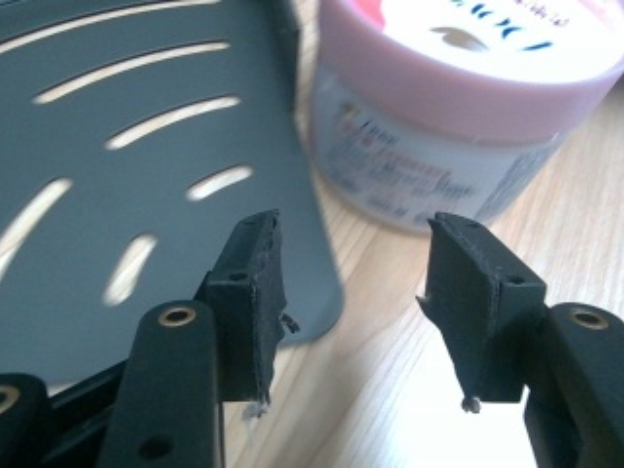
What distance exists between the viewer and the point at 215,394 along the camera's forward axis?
55 millimetres

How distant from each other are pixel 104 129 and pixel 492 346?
0.16 meters

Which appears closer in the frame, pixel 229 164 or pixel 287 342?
pixel 287 342

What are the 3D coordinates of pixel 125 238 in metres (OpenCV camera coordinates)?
(-0.064, 0.002, 0.145)

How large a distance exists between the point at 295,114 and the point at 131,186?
7.6cm

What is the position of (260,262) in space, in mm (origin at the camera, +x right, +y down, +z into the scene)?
(-10, 6, 83)

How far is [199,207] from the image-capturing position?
0.15m

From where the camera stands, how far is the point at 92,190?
0.15 m

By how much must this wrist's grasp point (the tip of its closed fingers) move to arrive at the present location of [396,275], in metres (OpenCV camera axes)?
(0.019, 0.007, 0.037)

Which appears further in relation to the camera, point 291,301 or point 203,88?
point 203,88

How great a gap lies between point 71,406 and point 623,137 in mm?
249

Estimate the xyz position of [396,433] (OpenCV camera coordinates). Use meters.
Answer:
(0.025, 0.058, 0.122)

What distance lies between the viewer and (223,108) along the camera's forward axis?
0.603 feet

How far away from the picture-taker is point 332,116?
139 mm

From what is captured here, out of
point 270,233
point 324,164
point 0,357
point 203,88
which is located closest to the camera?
point 270,233

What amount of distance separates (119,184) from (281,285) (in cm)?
8.9

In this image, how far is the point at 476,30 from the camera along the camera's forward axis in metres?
0.11

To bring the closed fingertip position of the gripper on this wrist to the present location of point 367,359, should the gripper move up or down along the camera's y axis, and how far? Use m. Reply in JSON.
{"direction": "down", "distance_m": 0.032}

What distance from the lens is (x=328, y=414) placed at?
0.402ft

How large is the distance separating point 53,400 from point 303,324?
0.08 m

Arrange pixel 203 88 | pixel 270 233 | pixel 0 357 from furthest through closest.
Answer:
pixel 203 88
pixel 0 357
pixel 270 233

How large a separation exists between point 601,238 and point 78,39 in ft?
0.81

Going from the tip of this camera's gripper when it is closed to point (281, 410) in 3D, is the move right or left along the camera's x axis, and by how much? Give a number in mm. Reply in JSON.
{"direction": "left", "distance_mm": 20}

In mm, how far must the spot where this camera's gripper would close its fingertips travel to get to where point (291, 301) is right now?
34

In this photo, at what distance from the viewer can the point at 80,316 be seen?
0.13m

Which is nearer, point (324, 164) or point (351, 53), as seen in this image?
point (351, 53)

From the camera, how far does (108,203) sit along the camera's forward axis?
0.499ft
